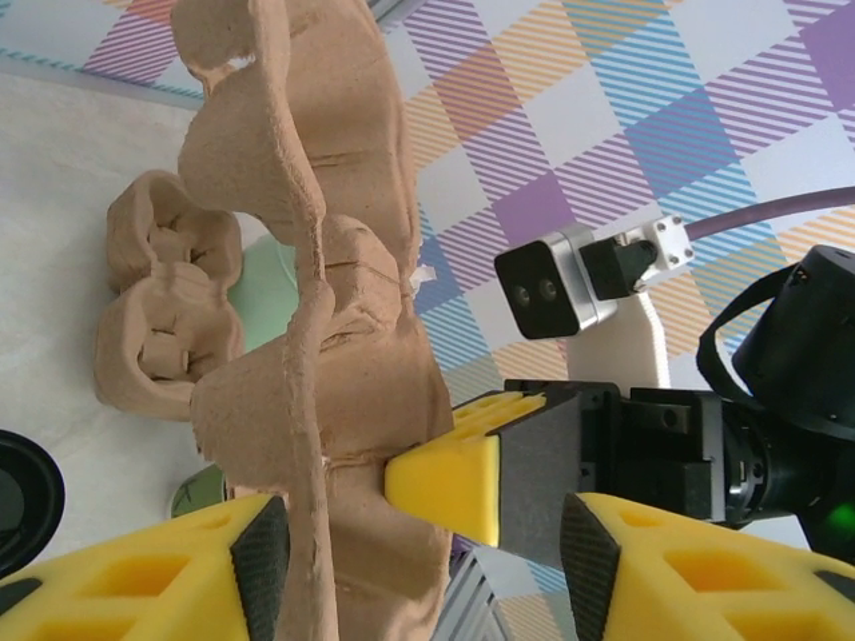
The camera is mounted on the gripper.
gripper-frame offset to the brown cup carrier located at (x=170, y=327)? left: 0.215 meters, down: 0.129 meters and forward: 0.335 meters
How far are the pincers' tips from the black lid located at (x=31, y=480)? 0.343 meters
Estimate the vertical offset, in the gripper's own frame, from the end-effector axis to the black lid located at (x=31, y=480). down: 0.159 meters
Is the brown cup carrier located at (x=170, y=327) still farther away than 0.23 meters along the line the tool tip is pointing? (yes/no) yes
